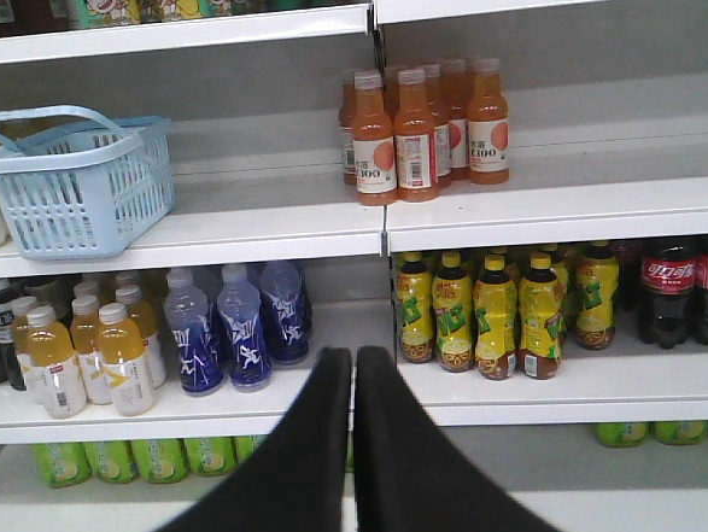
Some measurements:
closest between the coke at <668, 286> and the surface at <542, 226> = surface at <542, 226>
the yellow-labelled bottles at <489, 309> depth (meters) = 0.944
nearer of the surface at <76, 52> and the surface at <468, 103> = surface at <76, 52>
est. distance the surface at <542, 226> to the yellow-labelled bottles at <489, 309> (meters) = 0.188
